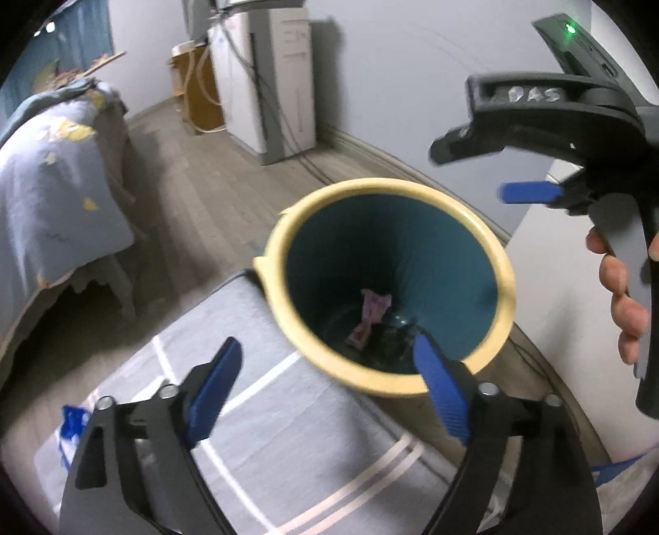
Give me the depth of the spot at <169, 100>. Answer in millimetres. Roughly 1919 mm.
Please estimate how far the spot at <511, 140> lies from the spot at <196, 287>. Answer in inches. Looks like 23.9 in.
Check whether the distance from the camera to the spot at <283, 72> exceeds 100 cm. Nope
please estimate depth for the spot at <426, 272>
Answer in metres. It's 0.380 m away.
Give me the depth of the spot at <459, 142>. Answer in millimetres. I'd say 117 mm.
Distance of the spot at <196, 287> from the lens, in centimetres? 53.3 cm from the camera.
